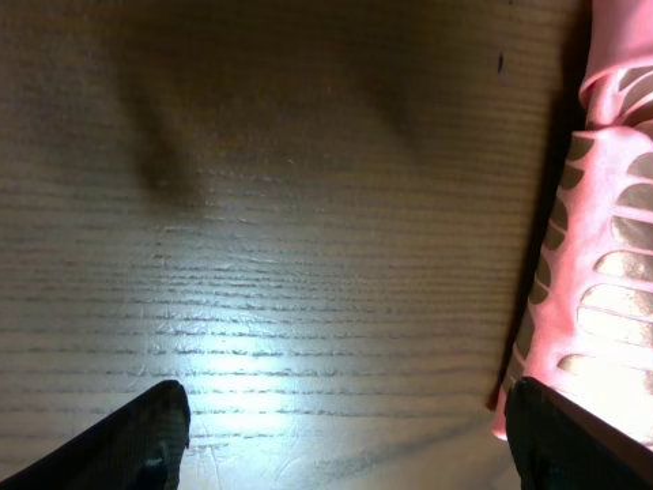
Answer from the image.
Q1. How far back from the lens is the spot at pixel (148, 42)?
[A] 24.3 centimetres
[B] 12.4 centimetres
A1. [B] 12.4 centimetres

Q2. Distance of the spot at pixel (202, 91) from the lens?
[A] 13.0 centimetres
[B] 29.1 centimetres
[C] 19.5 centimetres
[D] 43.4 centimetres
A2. [A] 13.0 centimetres

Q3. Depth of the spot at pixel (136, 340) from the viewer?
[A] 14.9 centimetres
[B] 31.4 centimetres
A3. [A] 14.9 centimetres

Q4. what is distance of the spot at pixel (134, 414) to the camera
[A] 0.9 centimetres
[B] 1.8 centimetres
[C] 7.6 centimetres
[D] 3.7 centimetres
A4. [C] 7.6 centimetres

